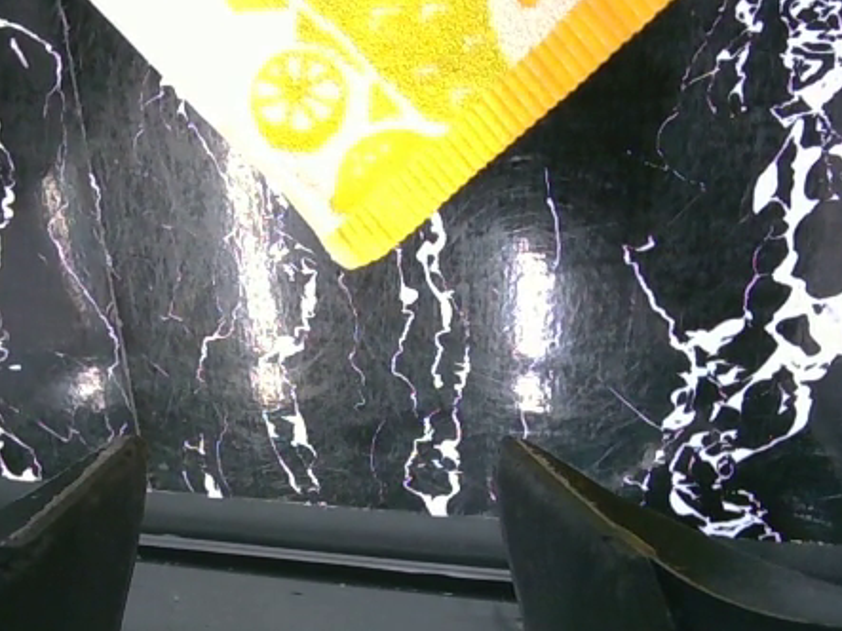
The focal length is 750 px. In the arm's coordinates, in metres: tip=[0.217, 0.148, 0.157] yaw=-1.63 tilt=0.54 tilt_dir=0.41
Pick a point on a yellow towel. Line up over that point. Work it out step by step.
Yellow towel: pixel (367, 40)
Where the gripper would land: (424, 262)
Offset right in the picture ≈ -0.021 m
Offset up in the picture ≈ 0.078 m
Picture right, in the arm's axes = (cos(yaw), sin(yaw)) = (cos(-1.63), sin(-1.63)) = (-0.059, -0.998)
Picture up, in the arm's axes = (-sin(yaw), cos(yaw)) = (0.998, -0.059)
Move = offset right · picture right + offset up · picture up = -0.021 · (-0.059, -0.998) + 0.078 · (0.998, -0.059) = (0.079, 0.016) m
Target = tip + move = (0.217, 0.148) + (0.079, 0.016) = (0.296, 0.164) m
Length of the move = √(0.079² + 0.016²) = 0.081 m
Lined up already (within 0.02 m)? 0.081 ≥ 0.02, so no
